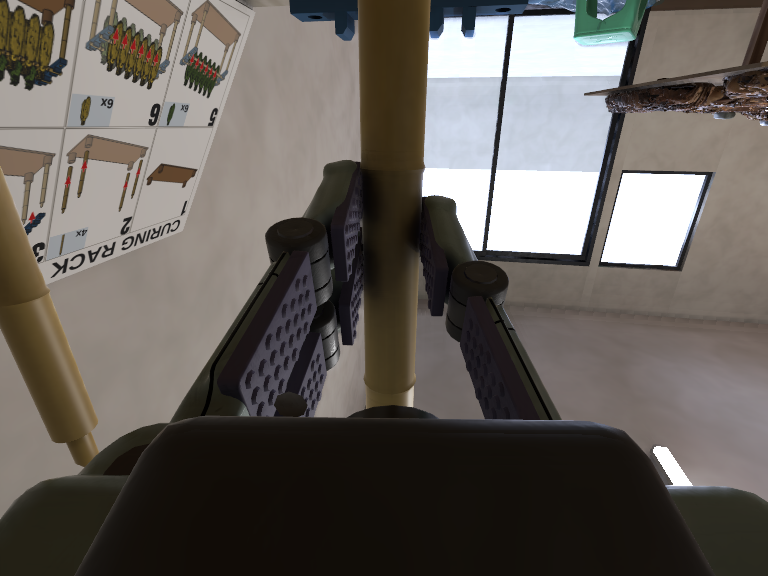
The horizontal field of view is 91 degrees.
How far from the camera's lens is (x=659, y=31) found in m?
2.798

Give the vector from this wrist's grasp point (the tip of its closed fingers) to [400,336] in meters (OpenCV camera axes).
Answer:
(0.004, 0.036, 0.016)

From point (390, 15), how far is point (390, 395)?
0.435ft

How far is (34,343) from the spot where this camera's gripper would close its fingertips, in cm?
18.9

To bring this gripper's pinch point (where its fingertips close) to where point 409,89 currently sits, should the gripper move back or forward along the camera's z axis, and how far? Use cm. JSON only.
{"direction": "back", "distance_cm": 1.8}

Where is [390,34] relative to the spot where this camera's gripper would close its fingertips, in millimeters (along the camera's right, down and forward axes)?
(-1, -56, -24)

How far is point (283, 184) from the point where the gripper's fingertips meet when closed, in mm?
929

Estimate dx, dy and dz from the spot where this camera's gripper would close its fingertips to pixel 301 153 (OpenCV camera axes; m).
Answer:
(-0.243, -0.375, 0.959)

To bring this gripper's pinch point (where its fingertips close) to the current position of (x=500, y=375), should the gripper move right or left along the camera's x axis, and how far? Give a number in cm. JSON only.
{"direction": "right", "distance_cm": 2.0}

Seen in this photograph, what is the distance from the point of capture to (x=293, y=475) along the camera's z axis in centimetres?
2.1

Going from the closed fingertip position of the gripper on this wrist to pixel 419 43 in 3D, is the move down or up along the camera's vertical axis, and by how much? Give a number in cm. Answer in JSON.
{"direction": "up", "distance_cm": 5.6}

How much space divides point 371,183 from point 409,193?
0.044 ft

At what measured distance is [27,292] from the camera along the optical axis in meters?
0.178

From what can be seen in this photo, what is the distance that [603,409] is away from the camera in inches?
95.94

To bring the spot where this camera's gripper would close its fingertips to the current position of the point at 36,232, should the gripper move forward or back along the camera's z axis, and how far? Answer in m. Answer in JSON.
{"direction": "forward", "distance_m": 0.188}

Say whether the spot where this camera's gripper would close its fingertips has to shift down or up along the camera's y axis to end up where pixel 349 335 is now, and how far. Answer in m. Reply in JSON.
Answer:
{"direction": "down", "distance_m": 0.032}

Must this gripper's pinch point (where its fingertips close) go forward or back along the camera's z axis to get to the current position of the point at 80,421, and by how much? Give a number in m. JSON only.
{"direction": "forward", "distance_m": 0.078}

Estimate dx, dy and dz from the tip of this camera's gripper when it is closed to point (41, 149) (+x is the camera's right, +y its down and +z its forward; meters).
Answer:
(-0.261, -0.088, 0.151)

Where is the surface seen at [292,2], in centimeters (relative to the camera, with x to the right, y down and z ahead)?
(-8.9, -27.7, 36.3)
